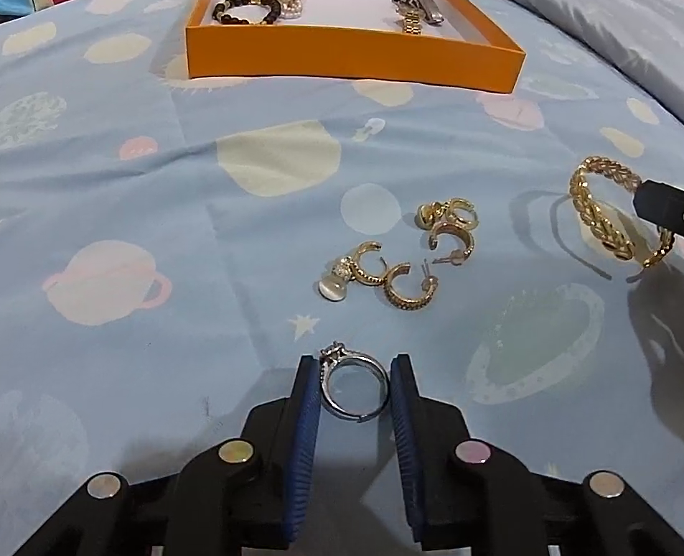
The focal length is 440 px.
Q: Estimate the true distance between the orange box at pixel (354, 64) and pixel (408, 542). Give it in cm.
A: 23.3 centimetres
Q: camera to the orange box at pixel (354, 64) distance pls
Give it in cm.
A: 23.2 centimetres
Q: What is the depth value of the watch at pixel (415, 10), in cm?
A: 30.8 centimetres
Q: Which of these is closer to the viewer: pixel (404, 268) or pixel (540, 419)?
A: pixel (540, 419)
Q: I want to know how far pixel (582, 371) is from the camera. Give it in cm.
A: 14.1 centimetres
